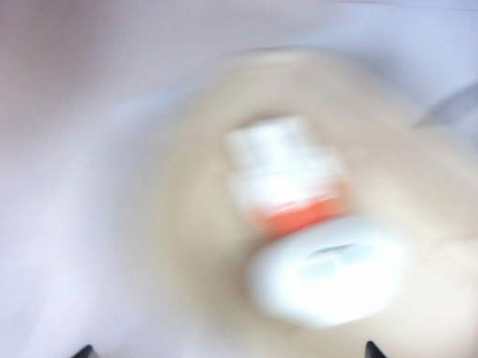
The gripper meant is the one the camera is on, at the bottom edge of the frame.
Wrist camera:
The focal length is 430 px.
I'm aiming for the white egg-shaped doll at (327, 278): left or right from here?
right
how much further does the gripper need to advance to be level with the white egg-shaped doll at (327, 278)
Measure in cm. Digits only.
6.7
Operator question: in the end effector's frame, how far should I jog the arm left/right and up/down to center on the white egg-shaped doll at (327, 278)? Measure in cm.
right 2.9, down 4.3
